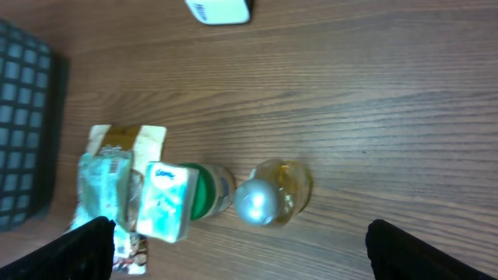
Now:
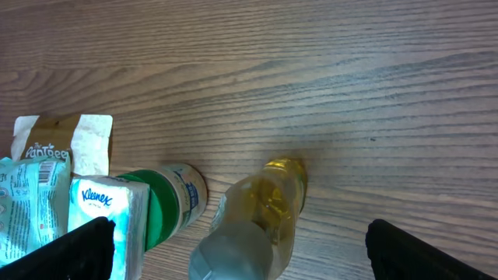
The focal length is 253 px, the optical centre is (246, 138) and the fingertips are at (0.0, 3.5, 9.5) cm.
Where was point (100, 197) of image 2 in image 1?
[167, 174]
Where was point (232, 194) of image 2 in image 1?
[258, 167]
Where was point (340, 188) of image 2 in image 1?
[338, 189]
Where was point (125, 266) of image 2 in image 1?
[179, 223]
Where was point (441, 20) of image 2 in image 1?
[413, 68]
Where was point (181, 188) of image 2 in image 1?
[218, 179]
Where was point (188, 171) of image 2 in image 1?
[222, 170]
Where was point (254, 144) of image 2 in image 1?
[273, 152]
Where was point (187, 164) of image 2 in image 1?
[221, 166]
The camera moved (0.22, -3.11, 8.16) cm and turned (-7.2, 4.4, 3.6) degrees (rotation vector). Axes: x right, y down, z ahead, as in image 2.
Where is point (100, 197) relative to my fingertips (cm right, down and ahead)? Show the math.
In image 1: (167, 174)
Lens distortion: small
Corrected for the turn = (167, 174) rotated by (7.2, -4.4, -3.6) degrees = (148, 148)
Shift in y = 148 − 197 = -49 px
Pixels from centre = 148 − 138 = 10 px
Depth = (focal length × move down − pixels from centre × move ahead) / shift = (253 × (-3.11) − 10 × 8.16) / (-49) = (-786.83 − 81.6) / (-49) = -868.43 / (-49) = 17.7 cm
Right of the camera = (x − centre x) × depth / focal length = (100 − 246) × 17.7 / 253 = -10.2 cm
Down from the camera = (y − centre y) × depth / focal length = (197 − 138) × 17.7 / 253 = 4.1 cm
From the fingertips = (right, down, depth) − fingertips = (-10.2, 4.1, 17.7) − (0.0, 3.5, 9.5) = (-10.2, 0.6, 8.2) cm
Between the fingers? no
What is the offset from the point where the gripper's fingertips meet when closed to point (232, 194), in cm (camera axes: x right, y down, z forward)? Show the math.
In image 1: (258, 167)
Lens distortion: small
Corrected for the turn = (258, 167) rotated by (7.2, -4.4, -3.6) degrees = (239, 135)
Shift in y = 135 − 194 = -59 px
Pixels from centre = 135 − 138 = -3 px
Depth = (focal length × move down − pixels from centre × move ahead) / shift = (253 × (-3.11) − (-3) × 8.16) / (-59) = (-786.83 − (-24.48)) / (-59) = -762.35 / (-59) = 12.9 cm
Right of the camera = (x − centre x) × depth / focal length = (232 − 246) × 12.9 / 253 = -0.7 cm
Down from the camera = (y − centre y) × depth / focal length = (194 − 138) × 12.9 / 253 = 2.9 cm
From the fingertips = (right, down, depth) − fingertips = (-0.7, 2.9, 12.9) − (0.0, 3.5, 9.5) = (-0.7, -0.6, 3.4) cm
Between the fingers? no
